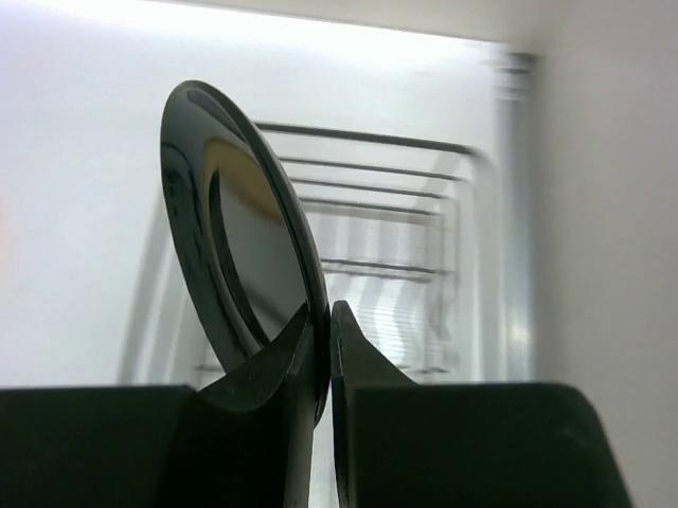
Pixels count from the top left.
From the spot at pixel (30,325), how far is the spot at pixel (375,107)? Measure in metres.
approximately 0.420 metres
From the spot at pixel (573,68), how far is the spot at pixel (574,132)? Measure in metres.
approximately 0.075 metres
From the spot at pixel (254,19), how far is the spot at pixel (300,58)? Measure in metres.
approximately 0.081 metres
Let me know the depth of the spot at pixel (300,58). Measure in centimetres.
approximately 49.9 centimetres
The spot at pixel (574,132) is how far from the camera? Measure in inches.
approximately 16.5 inches
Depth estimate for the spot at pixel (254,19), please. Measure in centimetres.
approximately 51.2 centimetres
